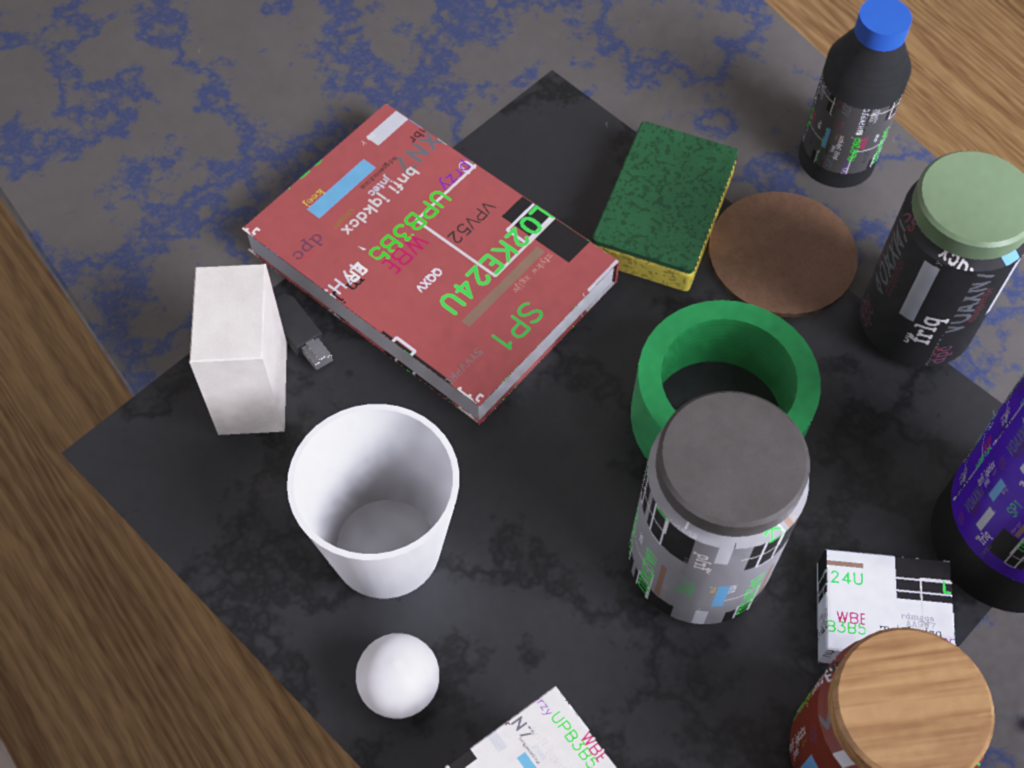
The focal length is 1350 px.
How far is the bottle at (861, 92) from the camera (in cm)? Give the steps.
Actual size: about 4.9 cm
Opposite edges: (820, 79), (898, 105)
Size in pixels = sqrt((898 - 820)^2 + (105 - 79)^2) = 82 px
Distance = focal length * actual size / size in pixels = 1350 * 4.9 / 82 = 80.7 cm
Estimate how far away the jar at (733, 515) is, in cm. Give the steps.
Actual size: about 7.4 cm
Opposite edges: (645, 472), (786, 541)
Size in pixels = sqrt((786 - 645)^2 + (541 - 472)^2) = 157 px
Distance = focal length * actual size / size in pixels = 1350 * 7.4 / 157 = 63.6 cm
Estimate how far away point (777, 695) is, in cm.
71.2
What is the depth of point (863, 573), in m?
0.722
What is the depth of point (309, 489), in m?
0.698
